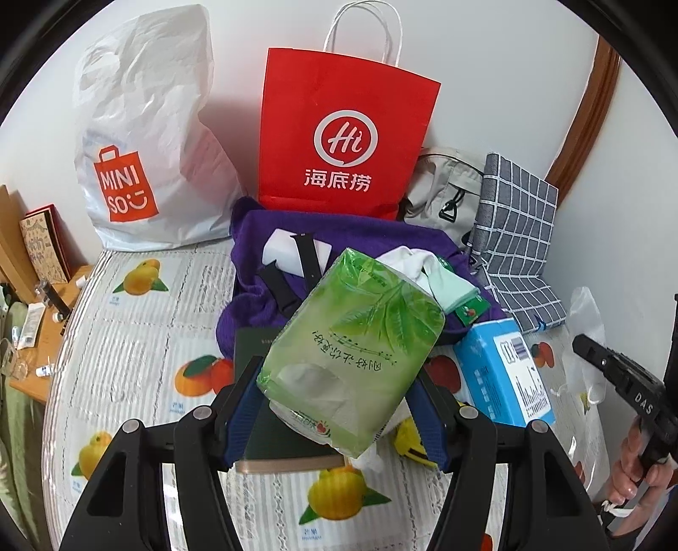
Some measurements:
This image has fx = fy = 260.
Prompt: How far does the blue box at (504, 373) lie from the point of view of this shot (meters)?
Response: 0.23 meters

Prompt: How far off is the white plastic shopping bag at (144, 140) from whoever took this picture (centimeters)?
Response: 18 centimeters

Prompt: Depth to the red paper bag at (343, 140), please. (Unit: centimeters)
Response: 30 centimeters

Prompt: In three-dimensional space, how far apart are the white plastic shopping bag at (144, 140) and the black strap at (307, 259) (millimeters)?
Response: 236 millimeters

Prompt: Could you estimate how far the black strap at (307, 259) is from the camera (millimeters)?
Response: 307 millimeters

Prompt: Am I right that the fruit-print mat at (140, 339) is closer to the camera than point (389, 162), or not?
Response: yep

